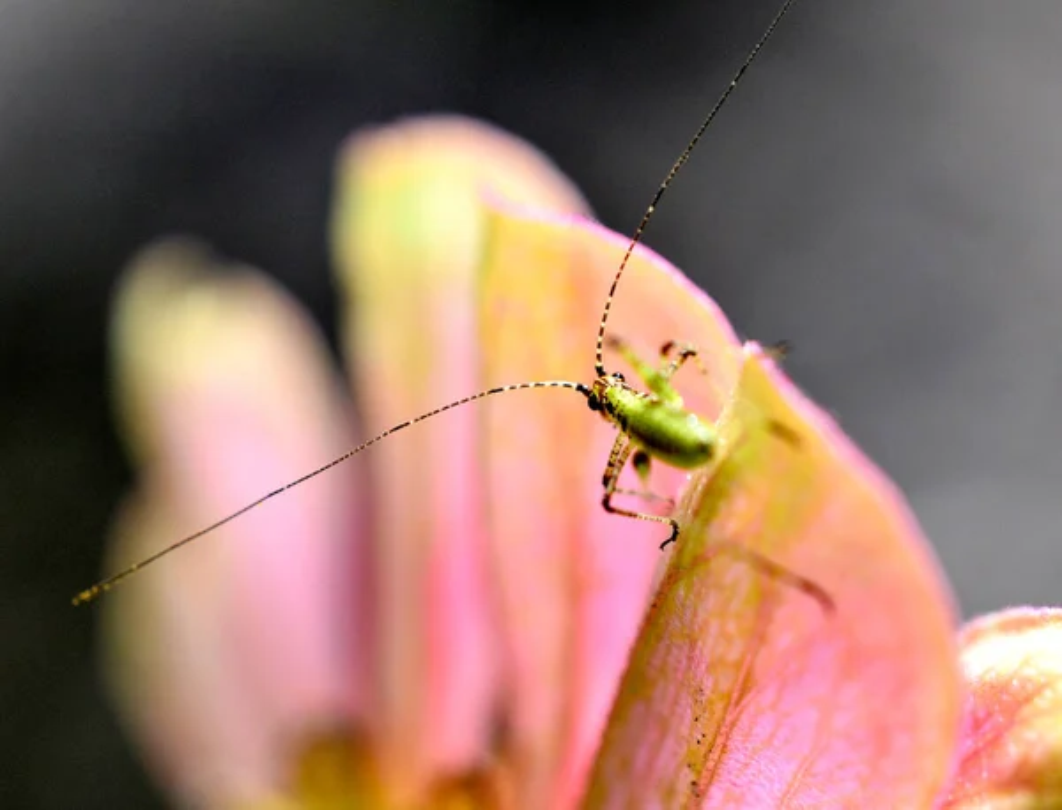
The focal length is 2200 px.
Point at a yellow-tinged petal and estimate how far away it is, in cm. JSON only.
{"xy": [434, 462], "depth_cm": 8.1}
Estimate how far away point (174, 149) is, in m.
0.111
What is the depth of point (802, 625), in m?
0.058
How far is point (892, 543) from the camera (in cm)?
5.4
